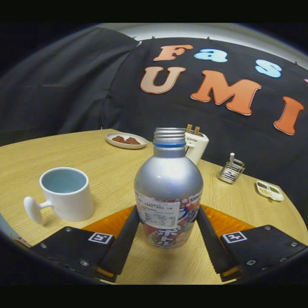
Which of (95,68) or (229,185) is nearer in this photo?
(229,185)

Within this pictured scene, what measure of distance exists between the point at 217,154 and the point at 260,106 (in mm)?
423

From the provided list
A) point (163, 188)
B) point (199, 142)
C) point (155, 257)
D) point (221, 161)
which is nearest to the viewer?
point (163, 188)

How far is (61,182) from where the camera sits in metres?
0.20

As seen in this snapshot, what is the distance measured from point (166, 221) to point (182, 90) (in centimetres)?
85.2

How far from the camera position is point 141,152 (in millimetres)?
613

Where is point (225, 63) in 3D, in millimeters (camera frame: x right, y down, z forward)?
(414, -635, 560)

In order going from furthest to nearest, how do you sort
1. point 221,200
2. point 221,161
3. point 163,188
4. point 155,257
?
point 221,161 > point 221,200 > point 155,257 > point 163,188

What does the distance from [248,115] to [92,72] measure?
1.06m

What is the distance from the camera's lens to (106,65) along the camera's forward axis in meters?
0.78

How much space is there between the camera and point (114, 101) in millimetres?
1015

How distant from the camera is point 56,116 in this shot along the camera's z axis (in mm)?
721

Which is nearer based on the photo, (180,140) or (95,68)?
(180,140)

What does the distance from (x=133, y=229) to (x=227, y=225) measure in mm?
88

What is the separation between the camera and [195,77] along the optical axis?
69.8 cm

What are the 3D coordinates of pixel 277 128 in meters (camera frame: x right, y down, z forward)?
(0.669, -0.168, 0.509)

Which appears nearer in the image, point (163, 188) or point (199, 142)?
point (163, 188)

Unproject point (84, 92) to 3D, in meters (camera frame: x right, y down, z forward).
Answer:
(-0.501, -0.500, 0.788)

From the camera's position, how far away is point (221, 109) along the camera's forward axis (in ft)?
2.19

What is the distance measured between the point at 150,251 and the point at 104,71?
115.2 cm

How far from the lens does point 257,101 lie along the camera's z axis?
540mm

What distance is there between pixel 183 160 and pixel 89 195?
156mm

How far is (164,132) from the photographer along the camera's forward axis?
11.4cm
